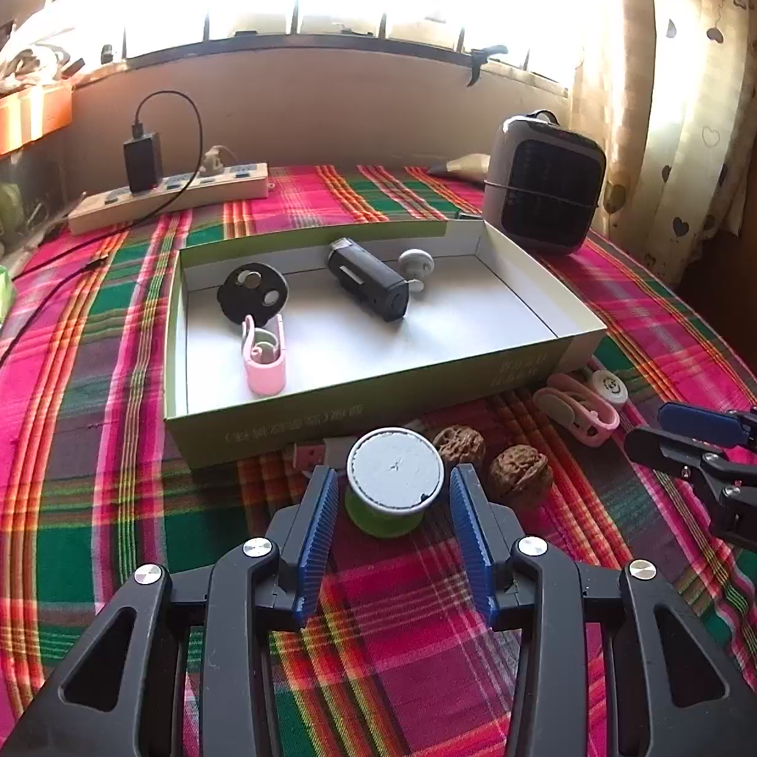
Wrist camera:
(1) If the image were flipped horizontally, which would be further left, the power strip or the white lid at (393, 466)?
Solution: The white lid.
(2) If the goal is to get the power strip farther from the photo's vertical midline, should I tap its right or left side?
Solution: Right.
